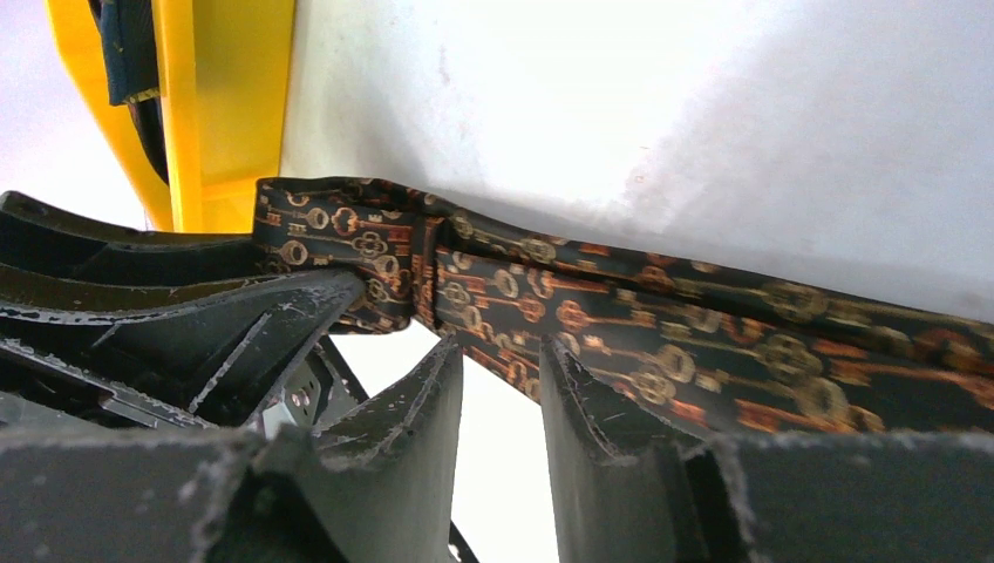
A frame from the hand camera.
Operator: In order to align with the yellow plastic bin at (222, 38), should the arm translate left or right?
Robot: Should be left.
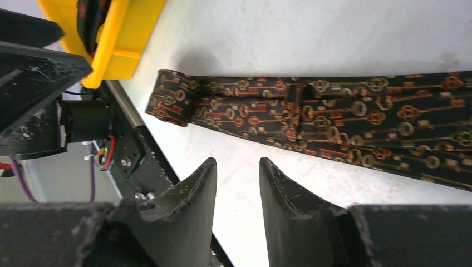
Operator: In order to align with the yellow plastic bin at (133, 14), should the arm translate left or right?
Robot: Should be left.
